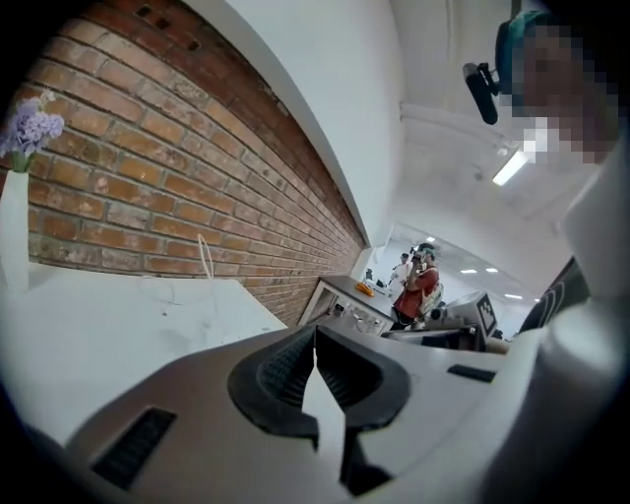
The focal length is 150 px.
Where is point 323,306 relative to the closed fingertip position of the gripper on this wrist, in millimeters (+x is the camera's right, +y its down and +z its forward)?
(120, 762, 1995)

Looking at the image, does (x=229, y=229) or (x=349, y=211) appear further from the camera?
(x=349, y=211)

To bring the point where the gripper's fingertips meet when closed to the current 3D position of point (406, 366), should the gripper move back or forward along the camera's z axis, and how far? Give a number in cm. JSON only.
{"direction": "back", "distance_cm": 6.3}

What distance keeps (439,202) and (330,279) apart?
2.742 metres

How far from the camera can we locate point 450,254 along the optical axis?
12.856 feet

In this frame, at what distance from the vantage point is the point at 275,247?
752 mm

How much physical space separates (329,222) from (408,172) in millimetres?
2706

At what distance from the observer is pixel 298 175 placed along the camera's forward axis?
0.677 meters

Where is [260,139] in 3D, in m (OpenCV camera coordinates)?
(-0.193, -0.400, 0.438)

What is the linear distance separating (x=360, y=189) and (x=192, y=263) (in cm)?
111.1

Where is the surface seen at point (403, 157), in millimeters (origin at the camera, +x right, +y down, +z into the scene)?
(1657, -1756, 2273)

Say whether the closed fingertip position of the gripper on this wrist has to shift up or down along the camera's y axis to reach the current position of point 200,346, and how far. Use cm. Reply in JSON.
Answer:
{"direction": "down", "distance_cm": 14.2}

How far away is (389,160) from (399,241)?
12.470 ft

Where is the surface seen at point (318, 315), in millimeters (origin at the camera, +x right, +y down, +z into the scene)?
(56, 951, 2094)

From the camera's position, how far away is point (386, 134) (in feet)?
3.523

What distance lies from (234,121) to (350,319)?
3.103 m

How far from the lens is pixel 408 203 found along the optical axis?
2.659m

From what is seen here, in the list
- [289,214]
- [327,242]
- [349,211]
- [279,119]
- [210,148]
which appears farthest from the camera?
[349,211]

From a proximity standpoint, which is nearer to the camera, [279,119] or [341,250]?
[279,119]

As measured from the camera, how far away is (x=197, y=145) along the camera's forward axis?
29.2 cm

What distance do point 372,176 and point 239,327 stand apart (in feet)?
4.544

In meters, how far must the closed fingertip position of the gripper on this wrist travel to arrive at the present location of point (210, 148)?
0.516

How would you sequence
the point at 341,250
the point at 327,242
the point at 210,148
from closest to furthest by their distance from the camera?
the point at 210,148 → the point at 327,242 → the point at 341,250

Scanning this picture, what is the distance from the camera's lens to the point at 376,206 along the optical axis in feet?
5.652

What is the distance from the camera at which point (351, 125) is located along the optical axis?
602mm

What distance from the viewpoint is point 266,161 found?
1.646 ft

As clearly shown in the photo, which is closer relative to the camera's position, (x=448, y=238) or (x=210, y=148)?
(x=210, y=148)
